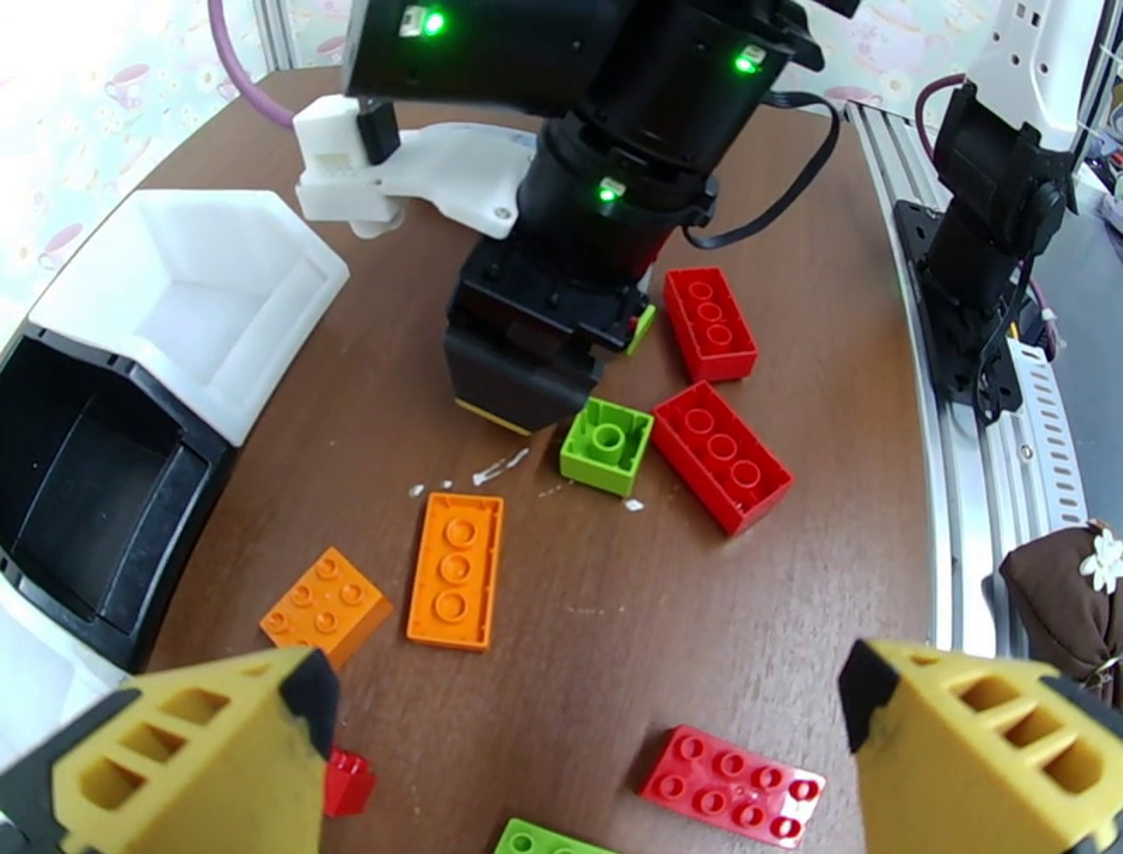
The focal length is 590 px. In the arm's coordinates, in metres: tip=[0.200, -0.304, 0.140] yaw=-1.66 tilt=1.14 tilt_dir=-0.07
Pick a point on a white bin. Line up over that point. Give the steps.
White bin: pixel (195, 304)
Where the gripper would land: (596, 751)
Offset right in the image ≈ -0.260 m
Offset up in the image ≈ 0.240 m
Image right, in the arm's axes = (cos(yaw), sin(yaw)) = (cos(-1.66), sin(-1.66)) = (-0.089, -0.996)
Image up, in the arm's axes = (-sin(yaw), cos(yaw)) = (0.996, -0.089)
Move = offset right * image right + offset up * image up = -0.260 * (-0.089, -0.996) + 0.240 * (0.996, -0.089) = (0.262, 0.238) m
New position = tip + move = (0.200, -0.304) + (0.262, 0.238) = (0.462, -0.066) m
Length of the move = sqrt(0.262^2 + 0.238^2) = 0.354 m
Lined up before the move (within 0.02 m)? 0.354 >= 0.02, so no
